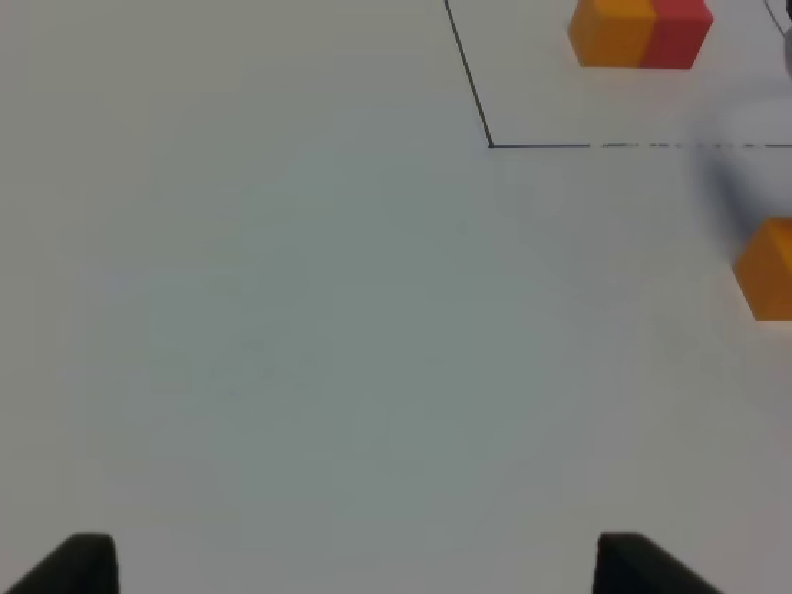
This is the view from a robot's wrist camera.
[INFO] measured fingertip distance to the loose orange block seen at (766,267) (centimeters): 32.2
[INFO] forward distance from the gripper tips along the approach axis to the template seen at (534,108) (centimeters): 37.9
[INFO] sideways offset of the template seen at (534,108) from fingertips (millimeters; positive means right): 102
